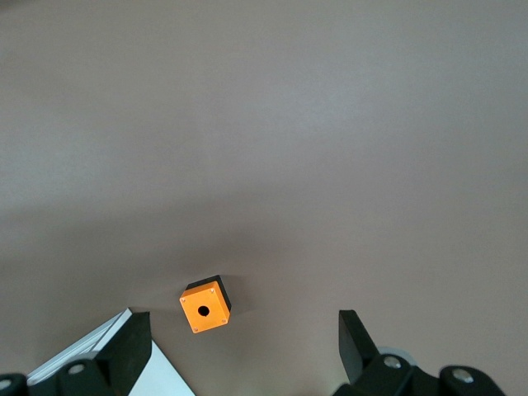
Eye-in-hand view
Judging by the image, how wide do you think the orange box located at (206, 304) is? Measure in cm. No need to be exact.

8 centimetres.

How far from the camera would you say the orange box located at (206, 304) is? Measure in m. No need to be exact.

0.60 metres.

